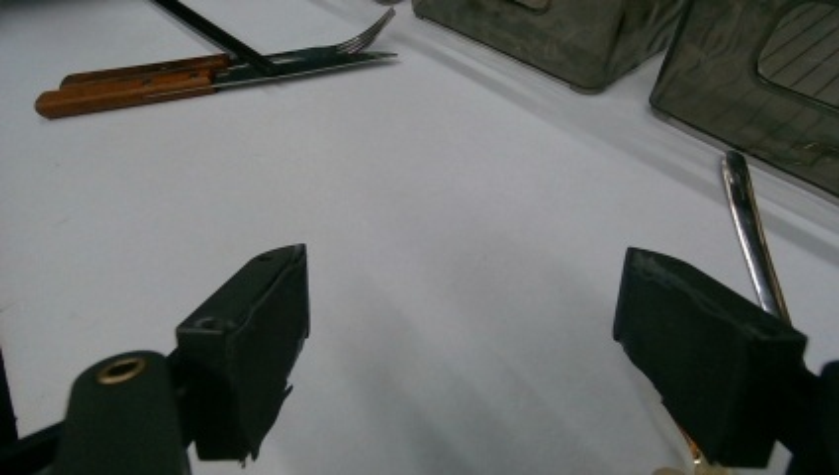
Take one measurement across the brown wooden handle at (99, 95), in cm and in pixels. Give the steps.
True size ≈ 9.6 cm
Opposite edges: (36, 105), (210, 79)
Size in the image = √((210 − 36)² + (105 − 79)²) = 176 px
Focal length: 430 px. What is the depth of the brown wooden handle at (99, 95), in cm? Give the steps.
Depth = focal length × true size / size in the image = 430 × 9.6 / 176 = 23.5 cm
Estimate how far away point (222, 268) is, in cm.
16.7
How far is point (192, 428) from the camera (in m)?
0.063
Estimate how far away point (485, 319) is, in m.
0.144
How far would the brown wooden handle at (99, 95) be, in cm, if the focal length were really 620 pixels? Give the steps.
Depth = focal length × true size / size in the image = 620 × 9.6 / 176 = 33.8 cm
